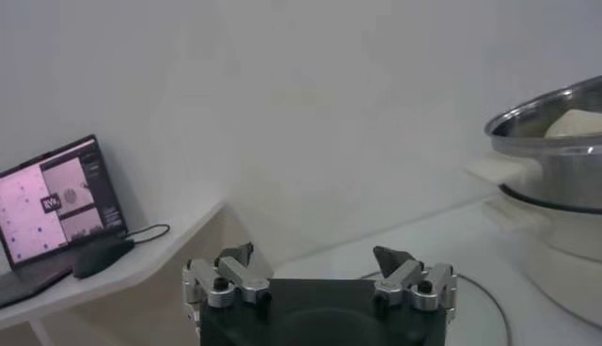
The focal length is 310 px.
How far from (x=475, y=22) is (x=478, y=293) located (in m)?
0.522

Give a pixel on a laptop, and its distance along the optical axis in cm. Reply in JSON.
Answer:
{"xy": [59, 201], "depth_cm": 77.1}

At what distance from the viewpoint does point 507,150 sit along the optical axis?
1.116 ft

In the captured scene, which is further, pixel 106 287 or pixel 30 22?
pixel 30 22

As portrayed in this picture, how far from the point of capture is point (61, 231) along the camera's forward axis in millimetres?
778

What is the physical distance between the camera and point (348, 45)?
0.656m

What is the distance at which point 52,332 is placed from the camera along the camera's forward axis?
908 mm

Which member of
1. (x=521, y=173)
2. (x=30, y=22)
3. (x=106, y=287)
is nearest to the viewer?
(x=521, y=173)

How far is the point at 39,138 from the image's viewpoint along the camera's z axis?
0.783m

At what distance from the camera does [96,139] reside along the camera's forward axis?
0.748 meters

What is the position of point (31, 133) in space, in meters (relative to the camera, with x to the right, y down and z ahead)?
(-0.686, -0.112, 0.782)

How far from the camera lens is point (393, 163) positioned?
70.2 centimetres

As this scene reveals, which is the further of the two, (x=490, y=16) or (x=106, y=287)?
(x=490, y=16)

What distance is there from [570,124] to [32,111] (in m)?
1.091

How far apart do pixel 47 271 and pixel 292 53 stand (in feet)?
2.213

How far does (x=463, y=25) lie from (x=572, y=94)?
27.9cm

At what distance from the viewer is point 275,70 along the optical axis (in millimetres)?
683

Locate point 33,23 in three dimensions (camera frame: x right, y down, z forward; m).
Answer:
(-0.622, -0.358, 0.716)
